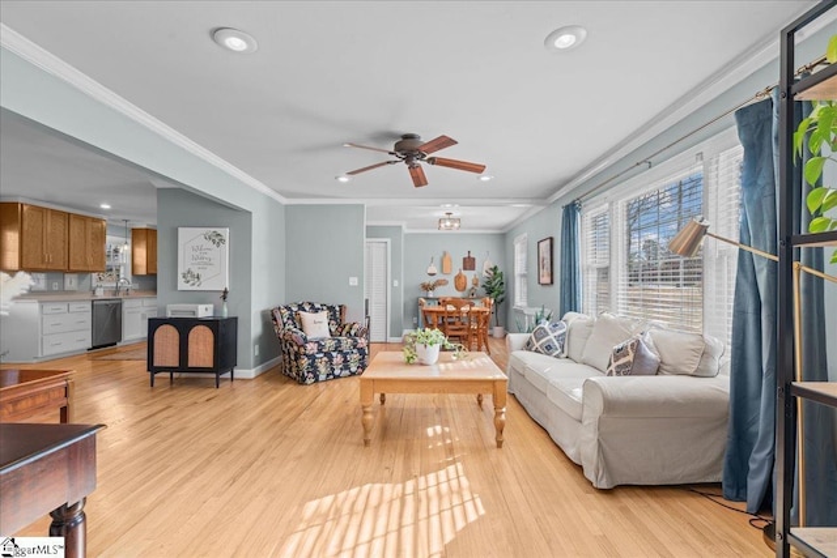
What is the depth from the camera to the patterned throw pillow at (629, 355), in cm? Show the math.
Opposite edges: (609, 361), (660, 360)
True size across the line of sight ≈ 34.6 cm
Size in the image = sqrt((660 - 609)^2 + (361 - 360)^2) = 51 px
Focal length ≈ 420 px
Distance = focal length * true size / size in the image = 420 * 34.6 / 51 = 284.9 cm
